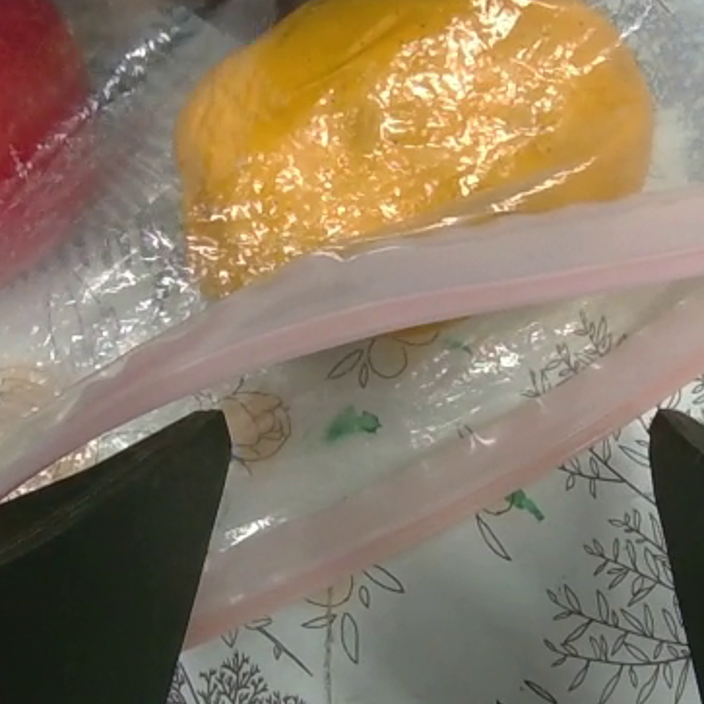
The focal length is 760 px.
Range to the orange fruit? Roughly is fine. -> 13 centimeters
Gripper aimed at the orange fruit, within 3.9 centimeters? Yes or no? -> No
